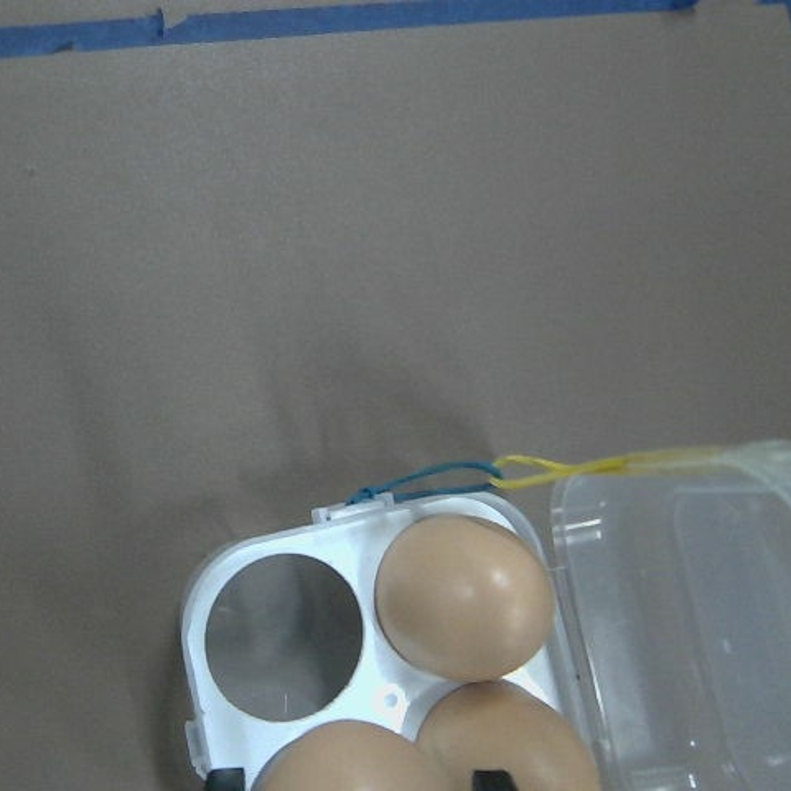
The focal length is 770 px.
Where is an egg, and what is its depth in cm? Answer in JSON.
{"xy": [463, 597], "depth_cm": 18.9}
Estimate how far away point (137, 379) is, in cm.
22.9
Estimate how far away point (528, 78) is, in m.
0.280
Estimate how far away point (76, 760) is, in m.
0.209
